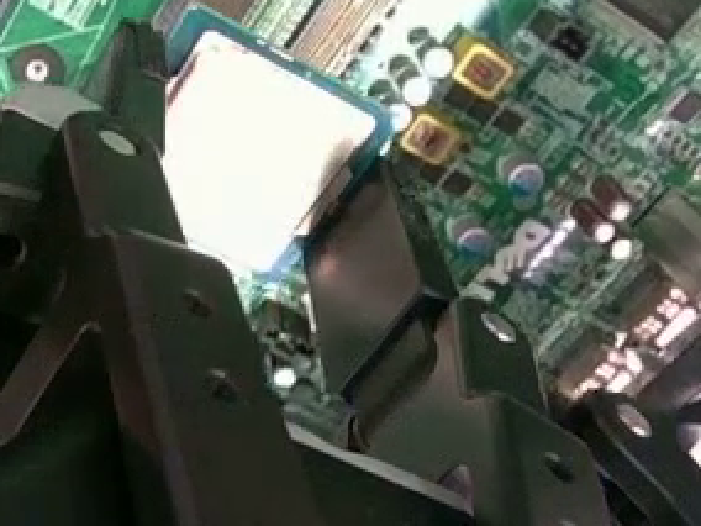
**Question:** How much more depth does the spot at (418,169) have than the spot at (35,406)? No need to be exact. Reply in plain English.
**Answer:** Depth difference is 0.14 m.

**Question:** What's the depth to the spot at (573,18)? No need to be exact. Reply in plain English.
**Answer:** Around 0.22 m.

**Question:** How far is the spot at (33,366) from where the picture was taken? No need to be exact. Reply in plain English.
**Answer:** Maybe 0.10 m.

